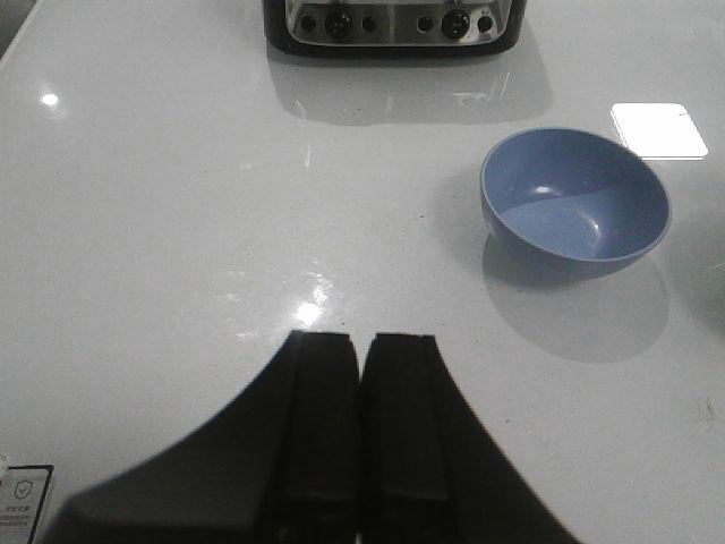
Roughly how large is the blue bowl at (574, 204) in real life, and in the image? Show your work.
Real size: about 13.4 cm
Edge pixels: (483, 204), (668, 204)
Apparent size = 668 - 483 = 185 px
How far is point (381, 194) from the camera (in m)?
0.476
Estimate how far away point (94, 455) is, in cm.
33.8
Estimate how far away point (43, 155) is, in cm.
49.6
